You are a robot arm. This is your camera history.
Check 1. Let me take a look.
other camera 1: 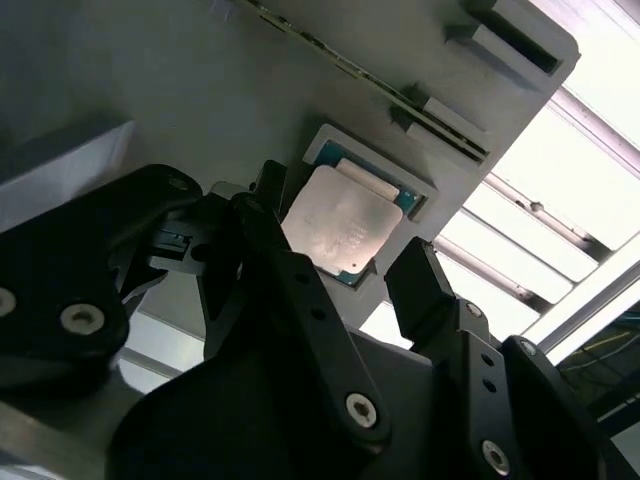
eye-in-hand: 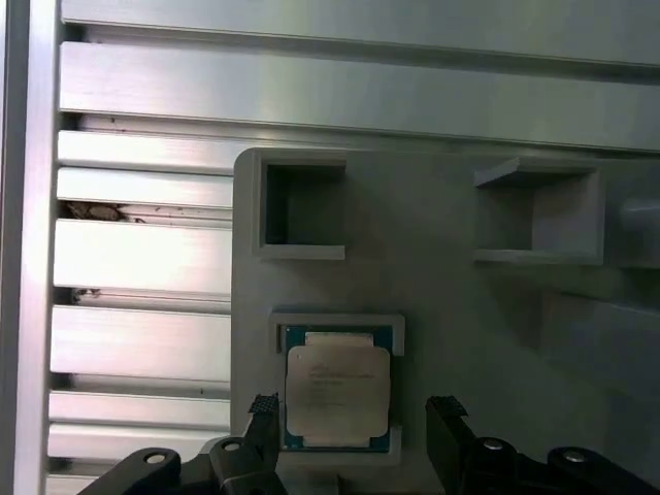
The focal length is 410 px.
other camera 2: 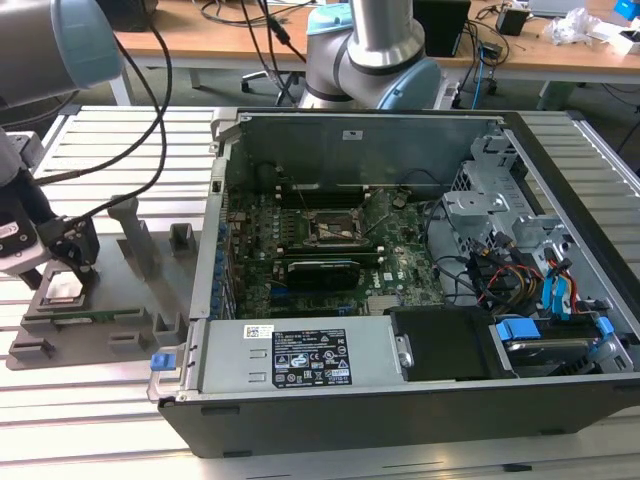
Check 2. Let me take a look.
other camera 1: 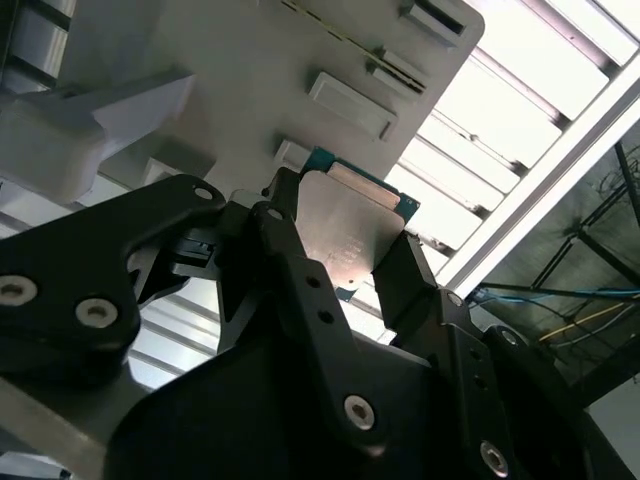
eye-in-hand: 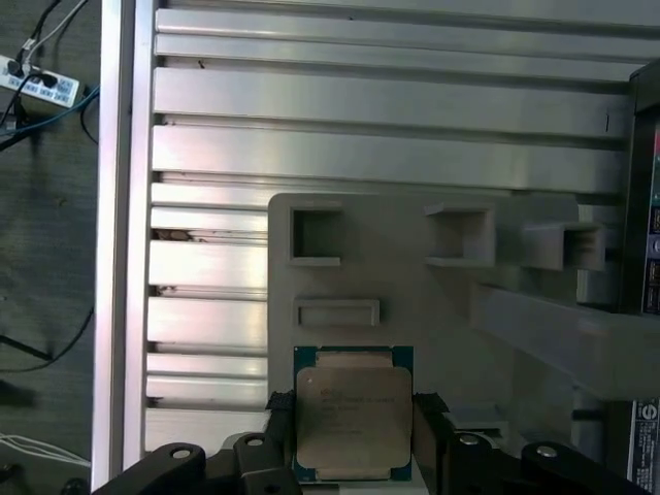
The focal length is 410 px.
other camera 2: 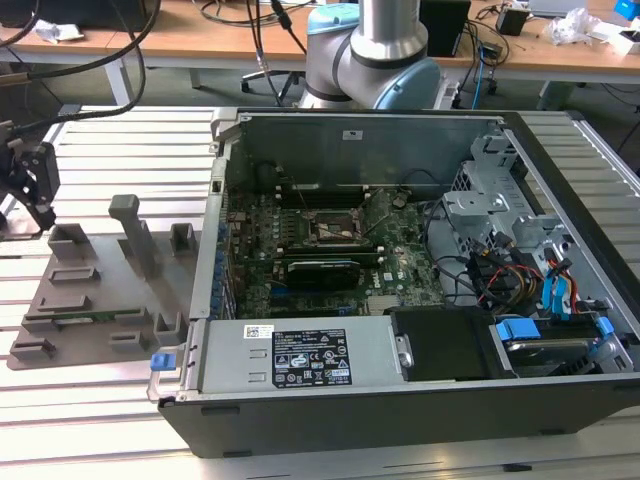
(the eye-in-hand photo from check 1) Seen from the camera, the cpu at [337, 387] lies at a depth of 16.9 centimeters.
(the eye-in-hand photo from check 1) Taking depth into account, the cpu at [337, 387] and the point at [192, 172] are 11.5 centimeters apart.
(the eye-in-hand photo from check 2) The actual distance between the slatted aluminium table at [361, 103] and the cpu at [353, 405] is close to 21.0 centimeters.
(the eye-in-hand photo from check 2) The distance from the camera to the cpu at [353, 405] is 14.5 centimeters.
